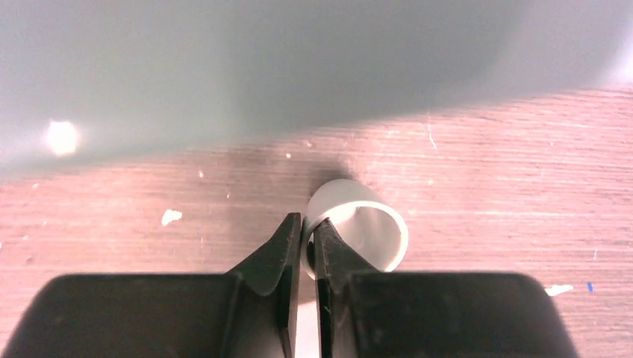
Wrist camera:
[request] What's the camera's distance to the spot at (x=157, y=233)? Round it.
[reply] About 0.16 meters
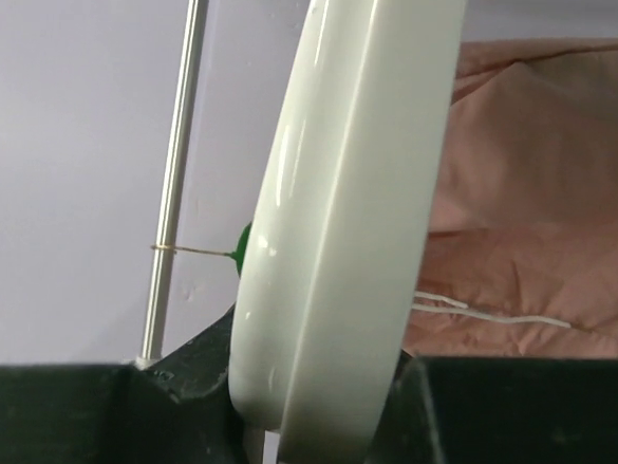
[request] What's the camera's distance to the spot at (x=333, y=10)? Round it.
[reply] About 0.07 meters
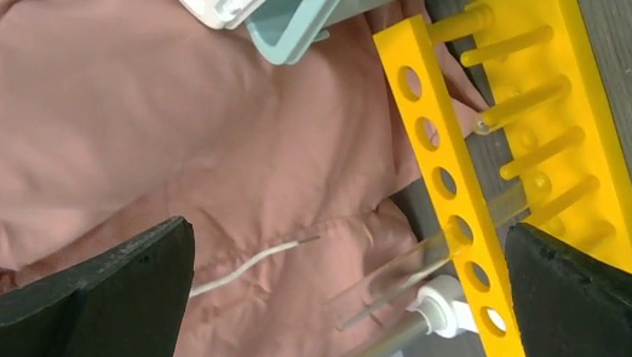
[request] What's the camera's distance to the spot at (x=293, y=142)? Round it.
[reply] About 0.42 meters
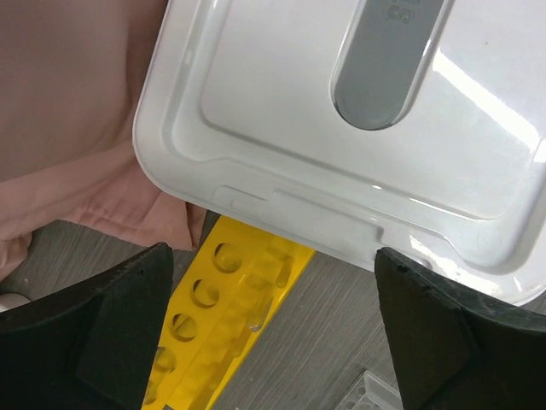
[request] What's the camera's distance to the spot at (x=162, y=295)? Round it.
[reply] About 0.14 meters
